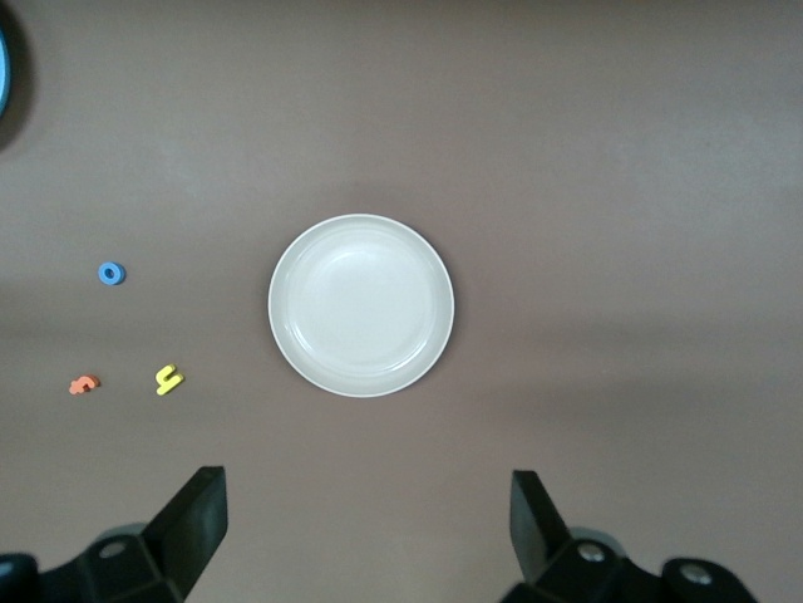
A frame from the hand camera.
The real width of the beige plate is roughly 20 cm.
